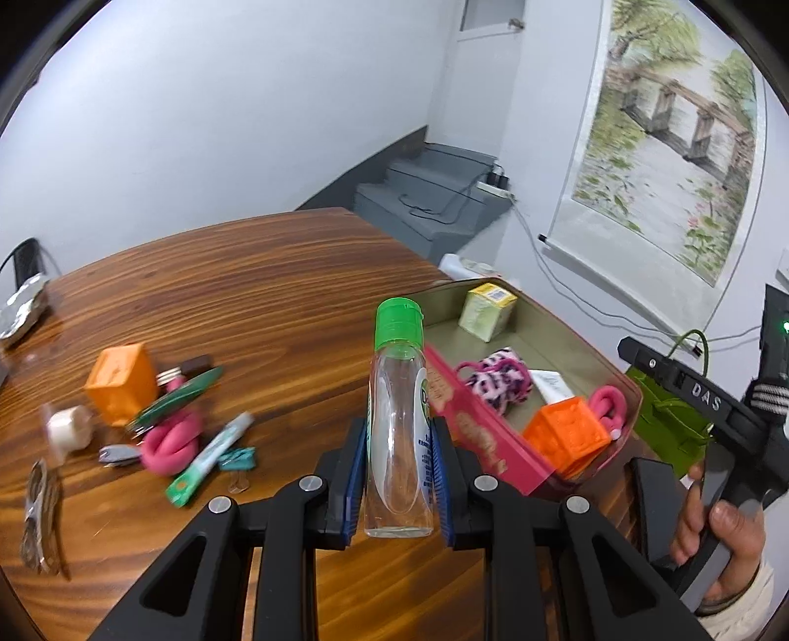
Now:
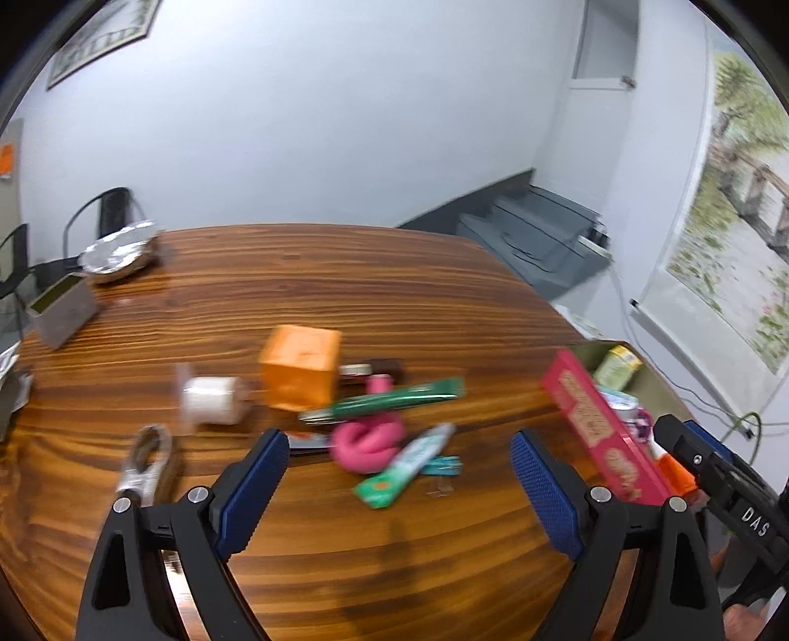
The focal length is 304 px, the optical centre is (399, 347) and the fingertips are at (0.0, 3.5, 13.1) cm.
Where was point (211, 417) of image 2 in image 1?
[69, 445]
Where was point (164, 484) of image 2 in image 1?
[49, 509]
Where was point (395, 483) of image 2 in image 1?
[191, 481]
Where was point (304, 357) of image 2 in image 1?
[114, 376]
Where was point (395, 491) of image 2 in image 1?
[191, 490]
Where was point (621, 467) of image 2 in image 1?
[474, 433]
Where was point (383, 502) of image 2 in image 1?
[182, 501]
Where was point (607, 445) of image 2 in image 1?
[454, 409]
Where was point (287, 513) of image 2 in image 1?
[122, 518]
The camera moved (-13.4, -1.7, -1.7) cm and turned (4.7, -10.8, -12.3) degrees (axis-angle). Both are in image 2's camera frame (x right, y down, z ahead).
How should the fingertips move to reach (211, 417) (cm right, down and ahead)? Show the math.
Match in image 1: (69, 445)
Lens distortion: too large to triangulate
Depth ~ 20.2 cm
Right of the camera ~ -14.8 cm
Down from the camera ~ 5.5 cm
Offset = (right, down, depth) - fingertips = (-14.8, 5.5, 20.2) - (0.0, 3.5, 13.1) = (-14.8, 2.0, 7.1) cm
Is that point where the fingertips would close? no
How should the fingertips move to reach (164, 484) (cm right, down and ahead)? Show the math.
Match in image 1: (49, 509)
Lens distortion: too large to triangulate
Depth ~ 15.5 cm
Right of the camera ~ -17.1 cm
Down from the camera ~ 10.0 cm
Offset = (right, down, depth) - fingertips = (-17.1, 10.0, 15.5) - (0.0, 3.5, 13.1) = (-17.1, 6.5, 2.4) cm
Is that point where the fingertips would close? no
